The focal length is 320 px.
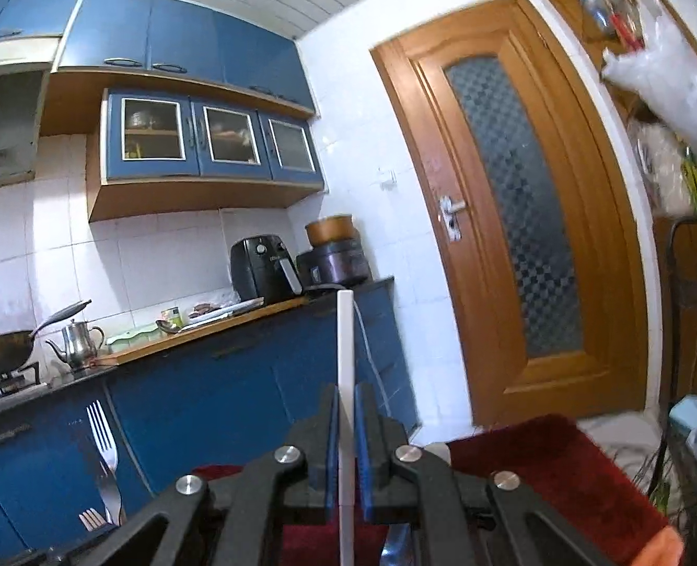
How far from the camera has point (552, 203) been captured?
1.017m

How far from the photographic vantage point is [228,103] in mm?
1173

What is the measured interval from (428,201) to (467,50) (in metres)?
0.740

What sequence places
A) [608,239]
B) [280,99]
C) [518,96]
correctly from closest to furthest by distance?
[608,239] → [518,96] → [280,99]

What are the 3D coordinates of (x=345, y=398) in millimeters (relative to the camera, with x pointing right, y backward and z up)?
(-1, -114, -43)

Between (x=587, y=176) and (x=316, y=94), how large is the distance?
1398 mm

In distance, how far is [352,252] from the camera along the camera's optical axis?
1404 mm

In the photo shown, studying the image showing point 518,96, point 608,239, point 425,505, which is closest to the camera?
point 425,505

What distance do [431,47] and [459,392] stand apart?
1.605 m

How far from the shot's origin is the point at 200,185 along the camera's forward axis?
1.070 metres

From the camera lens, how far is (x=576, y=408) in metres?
1.003

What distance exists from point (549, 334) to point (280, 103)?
5.128ft

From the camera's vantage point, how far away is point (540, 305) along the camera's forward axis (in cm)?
108.9

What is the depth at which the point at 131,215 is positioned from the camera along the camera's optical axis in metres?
1.050

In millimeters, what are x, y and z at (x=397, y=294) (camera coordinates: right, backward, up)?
(229, -1494, -54)

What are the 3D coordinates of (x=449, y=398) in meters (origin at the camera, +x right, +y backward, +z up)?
(0.489, -1.418, -0.547)

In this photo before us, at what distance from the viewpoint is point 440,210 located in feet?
4.044

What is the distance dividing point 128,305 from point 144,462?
0.680 meters

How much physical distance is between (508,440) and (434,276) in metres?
1.103

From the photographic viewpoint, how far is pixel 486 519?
0.190ft

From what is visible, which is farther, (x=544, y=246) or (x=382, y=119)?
(x=382, y=119)

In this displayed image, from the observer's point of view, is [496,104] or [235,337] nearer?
[235,337]

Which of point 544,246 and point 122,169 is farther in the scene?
point 544,246
